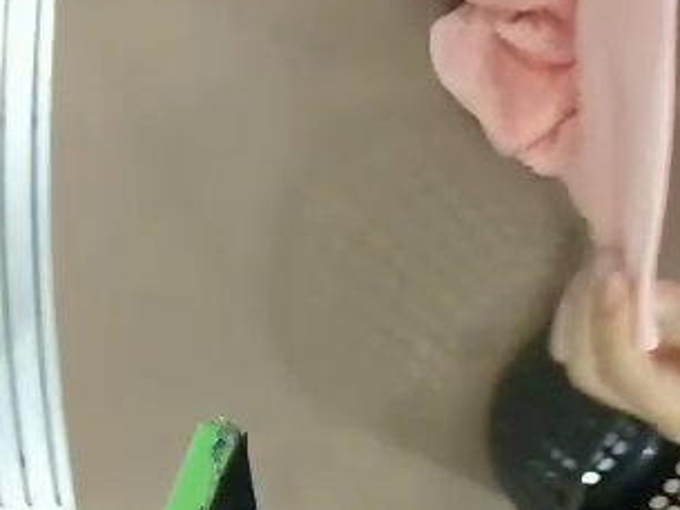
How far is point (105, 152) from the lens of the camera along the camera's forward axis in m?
0.563

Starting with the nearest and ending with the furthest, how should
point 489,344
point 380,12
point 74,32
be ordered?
point 74,32 < point 380,12 < point 489,344

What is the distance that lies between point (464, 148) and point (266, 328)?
0.208m

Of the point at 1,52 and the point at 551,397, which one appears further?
the point at 1,52

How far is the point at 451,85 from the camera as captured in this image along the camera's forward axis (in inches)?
24.11

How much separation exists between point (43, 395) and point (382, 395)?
1.052 feet

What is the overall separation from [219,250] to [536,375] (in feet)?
0.855

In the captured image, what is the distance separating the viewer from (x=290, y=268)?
60.6cm

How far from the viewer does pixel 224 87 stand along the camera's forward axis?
577mm

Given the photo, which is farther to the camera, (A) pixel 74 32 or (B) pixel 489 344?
(B) pixel 489 344

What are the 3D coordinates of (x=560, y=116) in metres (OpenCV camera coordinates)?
(0.171, -0.108, 0.606)

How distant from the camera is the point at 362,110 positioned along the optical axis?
0.603 m

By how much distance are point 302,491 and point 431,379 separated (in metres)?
0.138

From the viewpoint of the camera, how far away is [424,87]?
61.2 cm

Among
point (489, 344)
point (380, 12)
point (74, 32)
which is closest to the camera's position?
point (74, 32)

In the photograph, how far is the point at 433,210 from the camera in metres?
0.626

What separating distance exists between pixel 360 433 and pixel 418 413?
0.165 feet

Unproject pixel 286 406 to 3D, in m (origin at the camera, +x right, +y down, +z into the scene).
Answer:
(-0.043, 0.117, 0.618)

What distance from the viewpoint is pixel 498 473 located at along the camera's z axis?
0.638 meters

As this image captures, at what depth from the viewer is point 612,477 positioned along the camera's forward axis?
0.699m

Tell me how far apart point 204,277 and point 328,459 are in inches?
6.97

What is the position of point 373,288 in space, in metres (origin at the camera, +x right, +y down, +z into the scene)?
(0.025, 0.026, 0.623)
